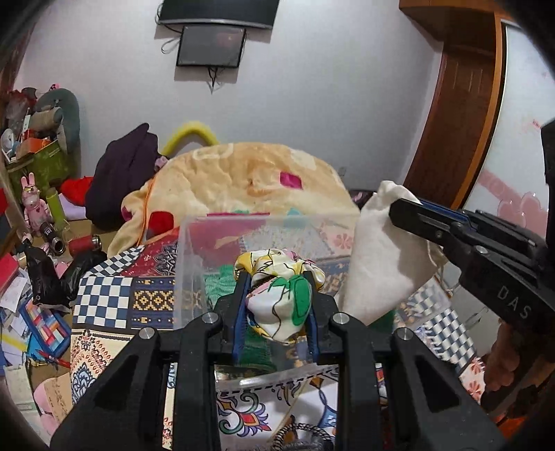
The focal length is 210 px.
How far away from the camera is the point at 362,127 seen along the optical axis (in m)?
1.622

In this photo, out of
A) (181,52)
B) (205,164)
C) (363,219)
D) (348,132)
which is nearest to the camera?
(363,219)

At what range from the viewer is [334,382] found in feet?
0.525

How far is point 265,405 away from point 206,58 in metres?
1.456

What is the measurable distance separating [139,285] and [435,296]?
1.103 ft

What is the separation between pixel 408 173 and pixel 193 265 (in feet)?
8.044

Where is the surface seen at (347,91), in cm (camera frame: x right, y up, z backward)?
(54.6, 104.1, -137.6)

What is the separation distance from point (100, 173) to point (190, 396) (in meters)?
0.809

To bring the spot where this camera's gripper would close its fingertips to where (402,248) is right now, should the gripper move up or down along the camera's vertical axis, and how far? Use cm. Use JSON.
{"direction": "up", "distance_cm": 1.9}

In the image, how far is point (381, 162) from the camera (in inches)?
75.60

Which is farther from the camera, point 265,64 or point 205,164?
point 265,64

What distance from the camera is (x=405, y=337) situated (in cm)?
6.1

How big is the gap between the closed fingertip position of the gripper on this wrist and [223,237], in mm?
113

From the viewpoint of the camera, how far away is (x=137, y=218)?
1.509ft

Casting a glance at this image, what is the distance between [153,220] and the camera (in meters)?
0.490

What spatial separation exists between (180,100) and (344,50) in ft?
4.041

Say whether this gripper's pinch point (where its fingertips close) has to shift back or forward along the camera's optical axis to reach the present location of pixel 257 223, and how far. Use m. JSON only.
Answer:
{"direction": "forward", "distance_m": 0.095}

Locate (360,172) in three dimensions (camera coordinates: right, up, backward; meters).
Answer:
(0.803, 0.500, -1.923)

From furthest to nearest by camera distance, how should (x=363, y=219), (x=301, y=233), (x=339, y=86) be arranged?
1. (x=339, y=86)
2. (x=301, y=233)
3. (x=363, y=219)

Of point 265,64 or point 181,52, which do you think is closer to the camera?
point 181,52

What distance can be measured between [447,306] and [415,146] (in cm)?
232.8

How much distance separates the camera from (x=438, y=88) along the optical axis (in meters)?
1.378

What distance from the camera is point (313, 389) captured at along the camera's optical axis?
0.153m

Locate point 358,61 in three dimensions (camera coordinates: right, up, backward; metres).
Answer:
(0.632, 1.273, -1.221)

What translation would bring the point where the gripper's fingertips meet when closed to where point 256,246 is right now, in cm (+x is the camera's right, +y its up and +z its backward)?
(-2.5, 0.8, -11.2)

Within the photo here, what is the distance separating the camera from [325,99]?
1.386m

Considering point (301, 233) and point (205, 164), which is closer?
point (301, 233)
